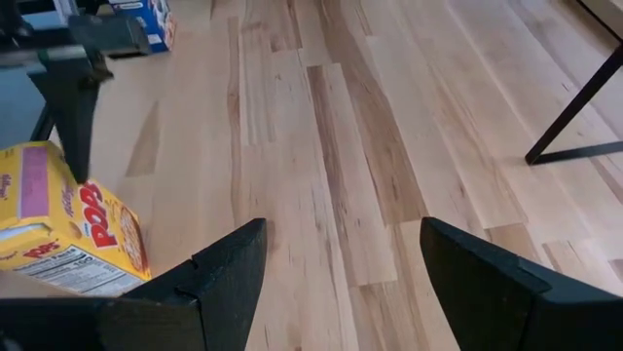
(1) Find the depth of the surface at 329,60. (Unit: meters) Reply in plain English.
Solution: The camera is separated from the surface at 329,60 by 0.420 meters.
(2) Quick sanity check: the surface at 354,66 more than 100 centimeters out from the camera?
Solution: No
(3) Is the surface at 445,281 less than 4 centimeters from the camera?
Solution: No
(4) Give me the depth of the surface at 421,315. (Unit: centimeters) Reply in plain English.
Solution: Measured from the camera, the surface at 421,315 is 25.5 centimeters away.
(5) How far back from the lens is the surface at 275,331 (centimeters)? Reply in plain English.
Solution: The camera sees the surface at 275,331 at a depth of 25.4 centimeters.
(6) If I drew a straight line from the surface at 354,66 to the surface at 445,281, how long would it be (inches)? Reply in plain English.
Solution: A string stretched from the surface at 354,66 to the surface at 445,281 would measure 14.4 inches.
